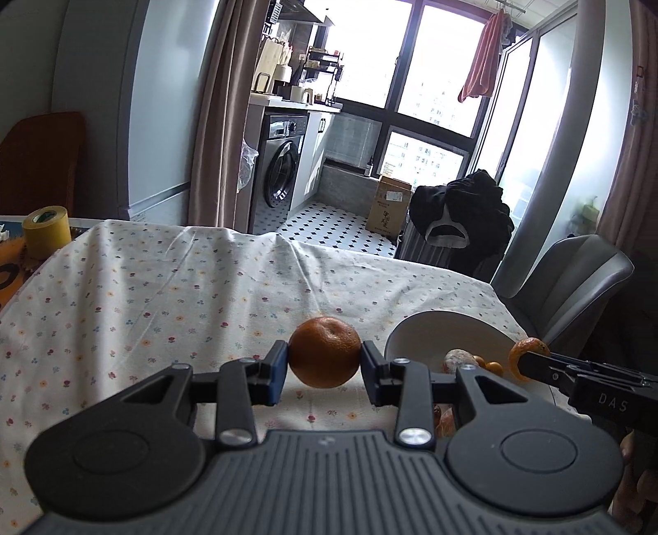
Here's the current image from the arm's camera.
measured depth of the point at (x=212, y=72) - 0.86 metres
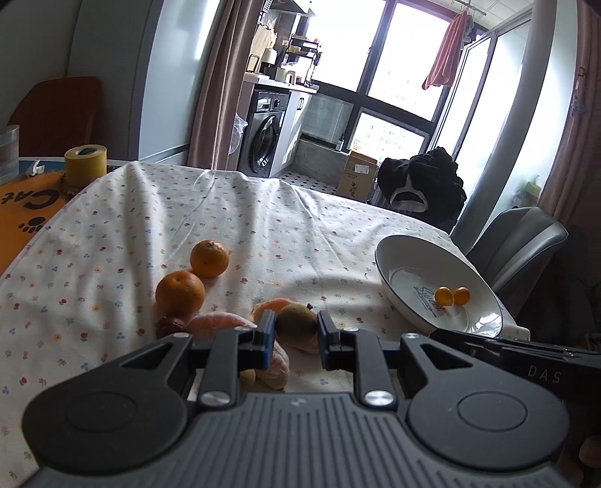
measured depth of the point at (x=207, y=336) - 0.21 metres
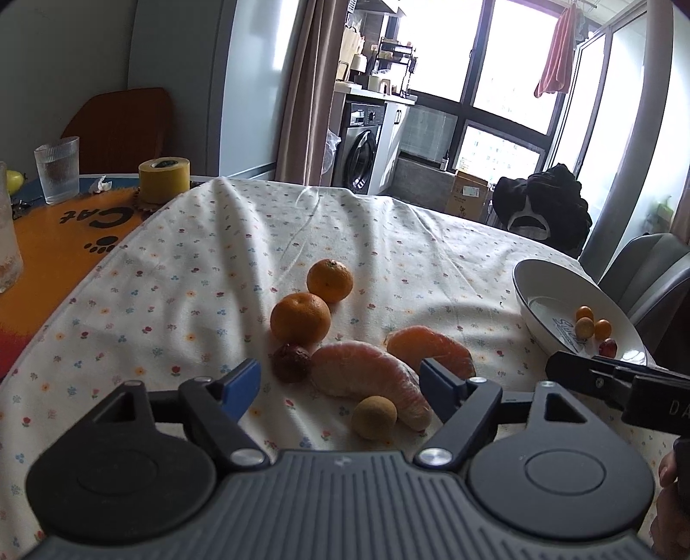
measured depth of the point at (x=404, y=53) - 2.16 metres
